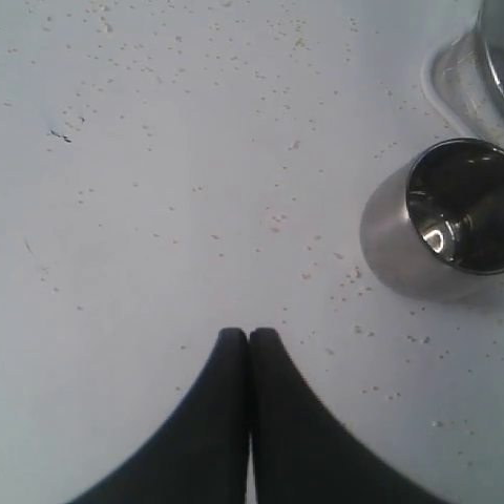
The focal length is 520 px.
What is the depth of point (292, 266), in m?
0.300
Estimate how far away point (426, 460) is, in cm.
27.6
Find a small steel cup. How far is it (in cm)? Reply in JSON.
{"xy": [453, 221], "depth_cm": 29.8}
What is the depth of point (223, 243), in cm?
30.0
